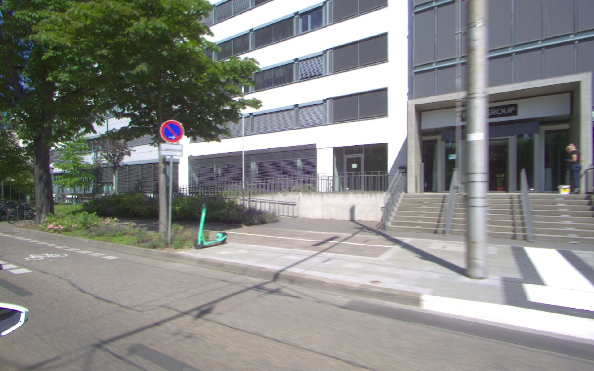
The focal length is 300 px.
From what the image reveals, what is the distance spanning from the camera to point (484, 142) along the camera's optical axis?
1504 cm

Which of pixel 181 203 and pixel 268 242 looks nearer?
pixel 268 242

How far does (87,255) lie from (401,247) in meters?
7.97

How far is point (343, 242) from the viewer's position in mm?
8733

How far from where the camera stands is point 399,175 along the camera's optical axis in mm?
14600

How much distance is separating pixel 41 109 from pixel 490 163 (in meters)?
34.0

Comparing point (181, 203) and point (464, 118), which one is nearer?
point (464, 118)

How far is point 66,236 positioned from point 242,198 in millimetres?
8830

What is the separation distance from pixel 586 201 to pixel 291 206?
11.4m

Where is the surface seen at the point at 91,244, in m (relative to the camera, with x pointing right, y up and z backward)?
(-6.53, -1.62, -9.63)

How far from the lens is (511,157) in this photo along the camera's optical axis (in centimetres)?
1319

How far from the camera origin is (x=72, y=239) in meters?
10.4

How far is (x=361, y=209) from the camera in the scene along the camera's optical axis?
1400 centimetres

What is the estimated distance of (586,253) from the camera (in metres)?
7.07

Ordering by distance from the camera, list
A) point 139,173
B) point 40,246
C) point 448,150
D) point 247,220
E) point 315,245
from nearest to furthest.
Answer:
point 448,150, point 315,245, point 40,246, point 247,220, point 139,173

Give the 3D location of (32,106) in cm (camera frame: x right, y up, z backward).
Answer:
(-1156, 356, -1324)

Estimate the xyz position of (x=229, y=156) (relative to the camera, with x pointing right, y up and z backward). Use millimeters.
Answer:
(-5470, 2681, -24293)

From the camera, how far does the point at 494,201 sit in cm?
1073

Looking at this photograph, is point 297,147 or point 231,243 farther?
point 297,147

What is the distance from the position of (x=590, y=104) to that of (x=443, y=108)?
39.4 feet

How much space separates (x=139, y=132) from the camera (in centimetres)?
1013

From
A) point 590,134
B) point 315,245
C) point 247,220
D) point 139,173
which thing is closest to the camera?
point 315,245

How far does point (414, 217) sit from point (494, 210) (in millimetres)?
2549
